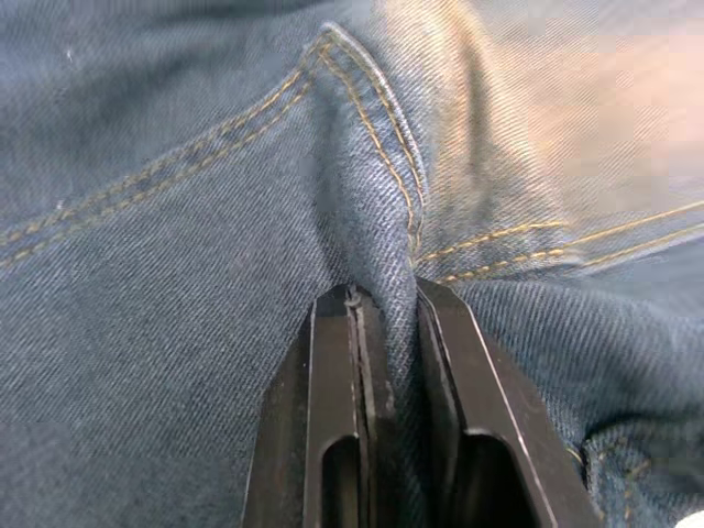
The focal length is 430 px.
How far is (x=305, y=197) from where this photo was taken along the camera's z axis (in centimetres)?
10.1

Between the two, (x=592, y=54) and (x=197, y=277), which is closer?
(x=197, y=277)

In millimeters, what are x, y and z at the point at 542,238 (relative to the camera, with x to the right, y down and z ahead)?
(46, -5, 103)

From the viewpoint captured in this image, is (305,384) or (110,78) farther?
(110,78)

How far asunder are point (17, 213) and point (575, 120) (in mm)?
151

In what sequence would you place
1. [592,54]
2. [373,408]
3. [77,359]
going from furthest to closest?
[592,54] → [77,359] → [373,408]

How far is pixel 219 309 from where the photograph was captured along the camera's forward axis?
0.095 meters

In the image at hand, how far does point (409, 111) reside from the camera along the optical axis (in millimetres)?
98

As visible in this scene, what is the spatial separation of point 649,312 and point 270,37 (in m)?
0.114

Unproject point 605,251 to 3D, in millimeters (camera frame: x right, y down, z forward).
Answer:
(65, -1, 109)

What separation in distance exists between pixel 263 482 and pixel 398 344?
1.31 inches

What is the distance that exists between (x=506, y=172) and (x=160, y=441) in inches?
3.88

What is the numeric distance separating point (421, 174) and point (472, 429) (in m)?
0.060

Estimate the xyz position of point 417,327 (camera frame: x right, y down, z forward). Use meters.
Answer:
(0.012, 0.013, 0.080)

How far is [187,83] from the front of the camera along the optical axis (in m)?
0.115

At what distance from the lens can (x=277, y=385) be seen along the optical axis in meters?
0.066

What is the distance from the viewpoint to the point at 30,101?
0.346 feet

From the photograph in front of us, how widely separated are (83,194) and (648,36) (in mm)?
181

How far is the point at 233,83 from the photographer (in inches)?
4.49

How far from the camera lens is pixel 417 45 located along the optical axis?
0.101 m

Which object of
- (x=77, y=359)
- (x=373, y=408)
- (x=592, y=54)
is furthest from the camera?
(x=592, y=54)

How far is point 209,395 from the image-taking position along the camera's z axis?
9.0 centimetres

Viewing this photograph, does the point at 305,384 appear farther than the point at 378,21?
No
